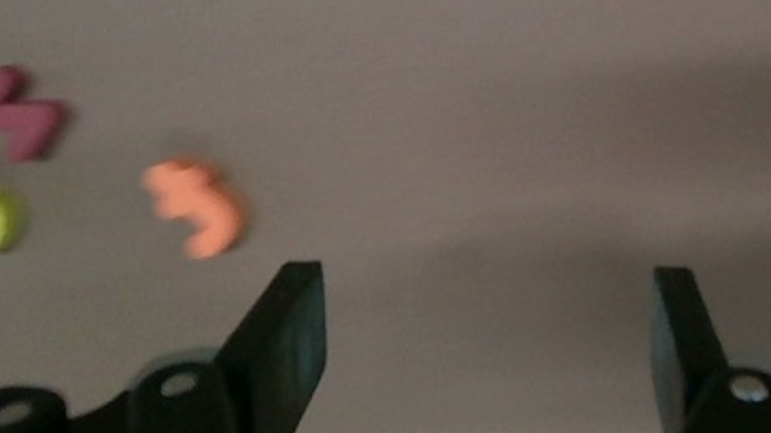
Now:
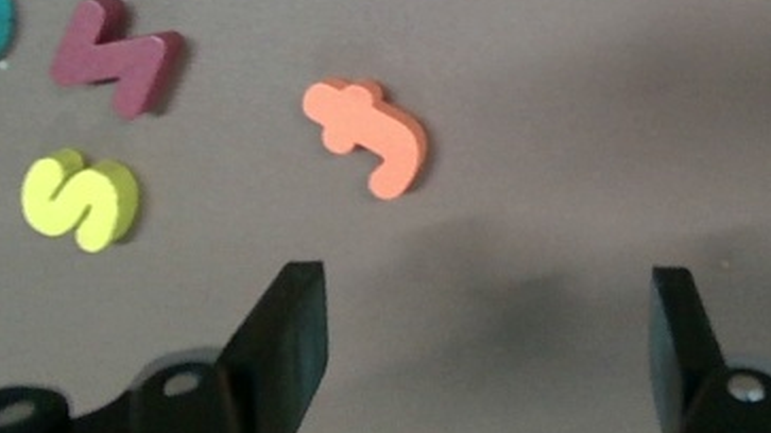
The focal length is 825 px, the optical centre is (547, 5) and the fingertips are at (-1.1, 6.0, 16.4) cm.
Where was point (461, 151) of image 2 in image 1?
[281, 221]
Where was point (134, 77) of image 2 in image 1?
[27, 132]
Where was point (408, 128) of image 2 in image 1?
[231, 205]
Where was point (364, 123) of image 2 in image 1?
[195, 198]
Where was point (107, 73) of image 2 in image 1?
[5, 125]
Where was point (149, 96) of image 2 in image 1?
[36, 148]
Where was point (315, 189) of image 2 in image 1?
[151, 240]
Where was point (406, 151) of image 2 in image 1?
[226, 222]
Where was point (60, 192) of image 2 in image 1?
out of view
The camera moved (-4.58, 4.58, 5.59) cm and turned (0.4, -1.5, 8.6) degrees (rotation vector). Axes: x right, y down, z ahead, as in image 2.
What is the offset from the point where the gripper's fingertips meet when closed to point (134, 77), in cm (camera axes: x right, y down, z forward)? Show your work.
Match in image 1: (27, 132)
Lens distortion: small
Corrected for the turn = (27, 132) rotated by (-0.4, 1.5, -8.6) degrees = (81, 210)
Disparity in y = 210 - 77 = 133 px
Pixels from centre = 210 - 5 = 205 px
Depth = (focal length * move down - pixels from centre * move ahead) / disparity = (825 * 4.58 - 205 * 5.59) / 133 = (3778.5 - 1145.95) / 133 = 2632.55 / 133 = 19.8 cm
Right of the camera = (x - centre x) * depth / focal length = (134 - 547) * 19.8 / 825 = -9.9 cm
Down from the camera = (y - centre y) * depth / focal length = (77 - 5) * 19.8 / 825 = 1.7 cm
From the fingertips = (right, down, depth) - fingertips = (-9.9, 1.7, 19.8) - (-1.1, 6.0, 16.4) = (-8.8, -4.3, 3.4) cm
If I closed now, would that point be between the fingertips? no
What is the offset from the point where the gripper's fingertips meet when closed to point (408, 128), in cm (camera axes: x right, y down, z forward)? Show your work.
Match in image 1: (231, 205)
Lens distortion: small
Corrected for the turn = (231, 205) rotated by (-0.4, 1.5, -8.6) degrees = (288, 252)
Disparity in y = 252 - 128 = 124 px
Pixels from centre = 252 - 5 = 247 px
Depth = (focal length * move down - pixels from centre * move ahead) / disparity = (825 * 4.58 - 247 * 5.59) / 124 = (3778.5 - 1380.73) / 124 = 2397.77 / 124 = 19.3 cm
Right of the camera = (x - centre x) * depth / focal length = (408 - 547) * 19.3 / 825 = -3.3 cm
Down from the camera = (y - centre y) * depth / focal length = (128 - 5) * 19.3 / 825 = 2.9 cm
From the fingertips = (right, down, depth) - fingertips = (-3.3, 2.9, 19.3) - (-1.1, 6.0, 16.4) = (-2.2, -3.1, 2.9) cm
If I closed now, would that point be between the fingertips? no
